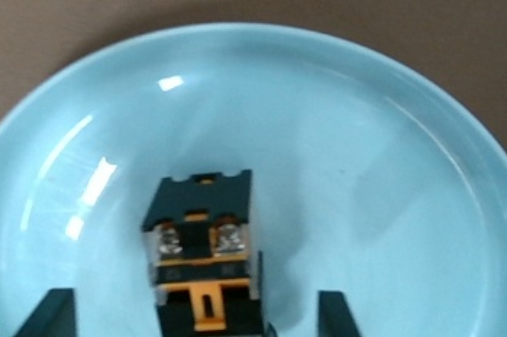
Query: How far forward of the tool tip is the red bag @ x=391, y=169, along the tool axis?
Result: I don't see a red bag.
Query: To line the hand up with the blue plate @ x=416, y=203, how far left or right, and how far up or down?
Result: 66mm right, then 37mm up
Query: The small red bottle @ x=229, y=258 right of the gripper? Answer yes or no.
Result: I can't find the small red bottle in this picture.
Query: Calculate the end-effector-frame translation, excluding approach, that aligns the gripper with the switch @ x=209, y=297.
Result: 5mm right, then 18mm up
